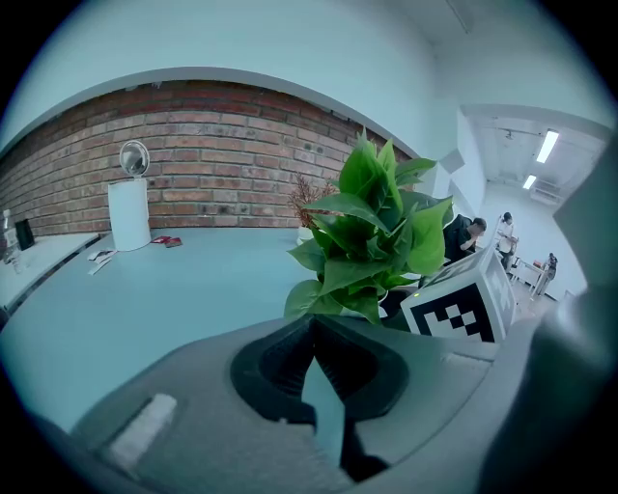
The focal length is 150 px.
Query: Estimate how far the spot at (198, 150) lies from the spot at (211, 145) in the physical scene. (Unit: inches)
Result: about 2.5 inches
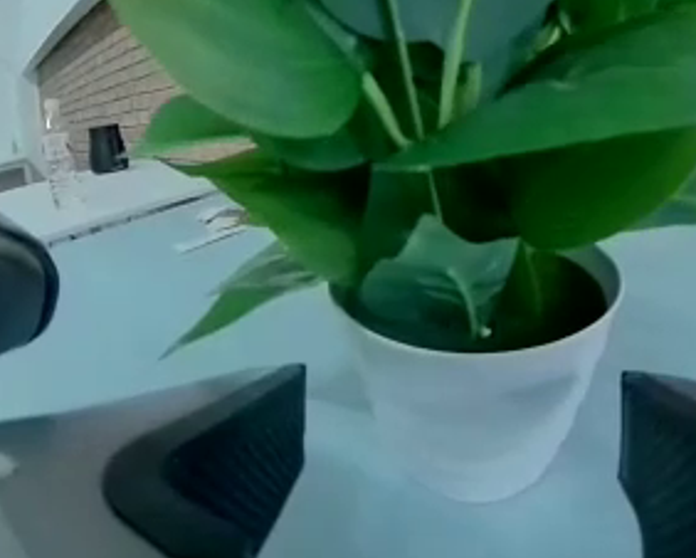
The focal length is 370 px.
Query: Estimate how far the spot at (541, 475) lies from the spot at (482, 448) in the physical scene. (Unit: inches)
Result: about 2.1 inches
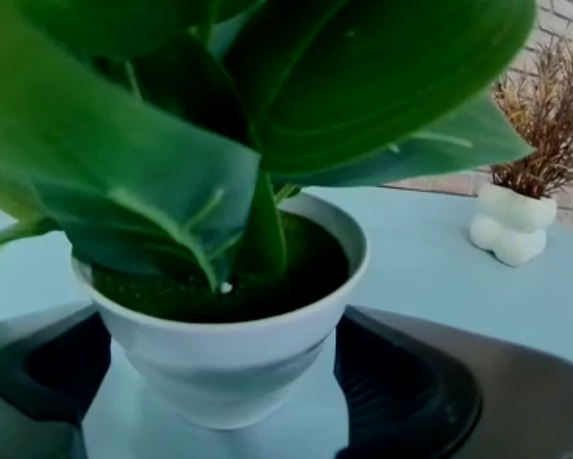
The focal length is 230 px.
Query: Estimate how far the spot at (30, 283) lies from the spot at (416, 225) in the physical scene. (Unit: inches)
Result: about 18.3 inches
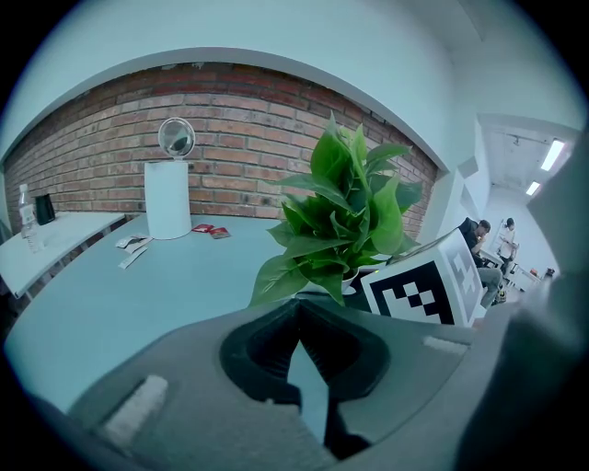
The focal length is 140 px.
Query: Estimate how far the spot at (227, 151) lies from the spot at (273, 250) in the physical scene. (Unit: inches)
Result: about 17.6 inches
